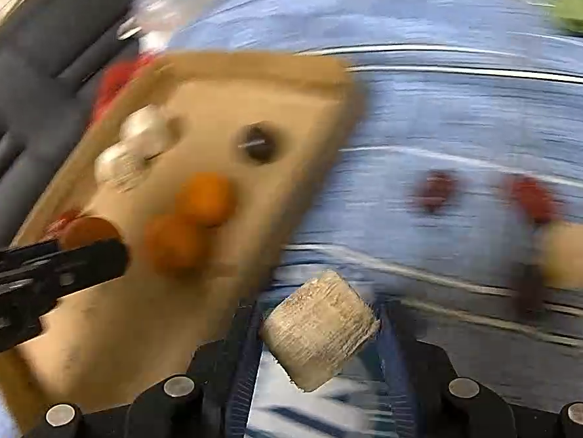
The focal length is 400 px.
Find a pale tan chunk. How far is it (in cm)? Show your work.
Position in the image: (320, 328)
Edge pixels: (278, 363), (360, 296)
Size in the image = sqrt((360 - 278)**2 + (363 - 296)**2) = 106 px
Actual size ~ 3.0 cm
Depth = focal length * actual size / size in the image = 400 * 3.0 / 106 = 11.3 cm
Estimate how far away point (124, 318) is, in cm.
22.6
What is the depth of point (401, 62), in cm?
24.8
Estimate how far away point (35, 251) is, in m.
0.167
